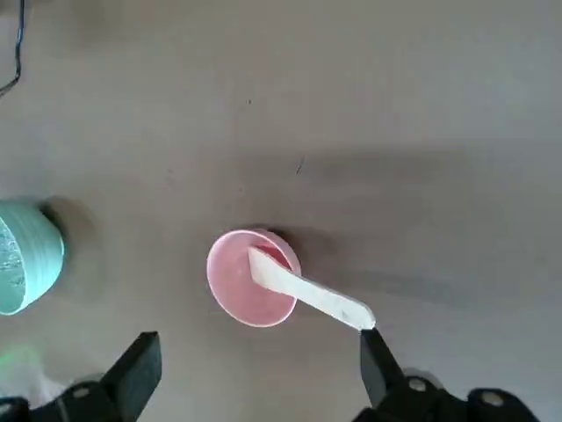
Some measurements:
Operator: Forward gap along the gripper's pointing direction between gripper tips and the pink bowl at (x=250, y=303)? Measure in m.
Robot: 0.266 m.
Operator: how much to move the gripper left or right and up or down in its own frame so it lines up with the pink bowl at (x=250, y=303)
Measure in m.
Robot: Left 0.032 m, down 0.092 m.
